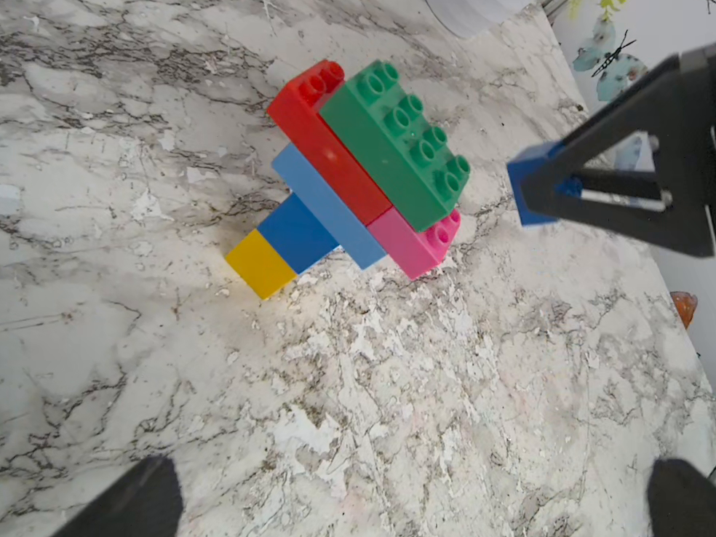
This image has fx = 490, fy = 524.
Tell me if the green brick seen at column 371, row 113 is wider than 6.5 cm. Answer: no
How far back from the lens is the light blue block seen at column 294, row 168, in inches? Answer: about 8 in
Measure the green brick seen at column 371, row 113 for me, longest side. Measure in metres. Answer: about 0.06 m
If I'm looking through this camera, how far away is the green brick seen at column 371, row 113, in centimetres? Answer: about 19 cm
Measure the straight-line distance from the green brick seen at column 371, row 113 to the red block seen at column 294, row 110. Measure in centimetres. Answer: about 3 cm
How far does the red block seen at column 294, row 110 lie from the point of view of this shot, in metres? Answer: about 0.20 m
